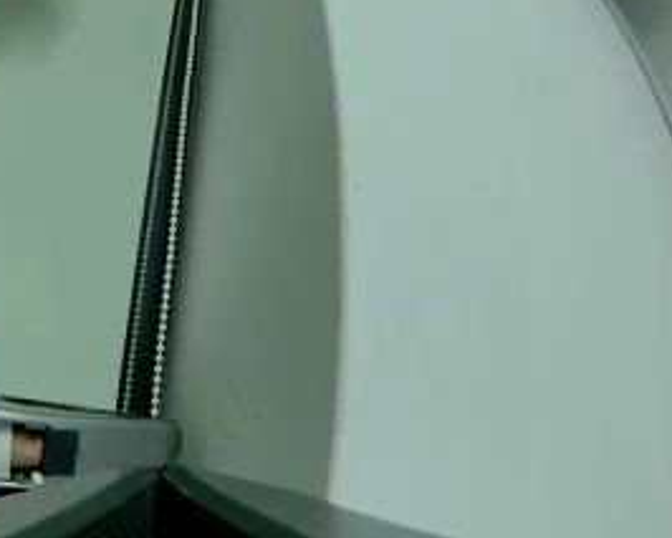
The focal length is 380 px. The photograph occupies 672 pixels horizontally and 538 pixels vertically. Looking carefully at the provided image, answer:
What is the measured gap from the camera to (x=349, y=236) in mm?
109

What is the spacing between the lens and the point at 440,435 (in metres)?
0.126

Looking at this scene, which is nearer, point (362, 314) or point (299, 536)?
point (299, 536)

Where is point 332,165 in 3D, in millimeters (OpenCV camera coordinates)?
(0, -31, 119)

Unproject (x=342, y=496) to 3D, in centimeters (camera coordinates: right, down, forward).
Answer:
(0.5, 5.7, 9.2)

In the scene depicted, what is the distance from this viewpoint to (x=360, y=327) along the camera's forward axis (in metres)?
0.104

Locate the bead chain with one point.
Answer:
(173, 233)

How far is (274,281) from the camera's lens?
14.6 centimetres

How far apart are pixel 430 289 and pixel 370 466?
0.053 metres

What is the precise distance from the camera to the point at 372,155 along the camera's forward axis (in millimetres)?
122

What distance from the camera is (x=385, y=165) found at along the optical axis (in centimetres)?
12.4

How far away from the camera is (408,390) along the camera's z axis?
0.353 ft

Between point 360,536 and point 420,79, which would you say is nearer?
point 360,536

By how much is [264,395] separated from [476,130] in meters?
0.133

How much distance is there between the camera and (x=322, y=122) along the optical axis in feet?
0.422

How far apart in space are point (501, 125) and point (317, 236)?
0.358 feet

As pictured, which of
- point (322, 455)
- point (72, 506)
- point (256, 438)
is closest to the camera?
point (72, 506)
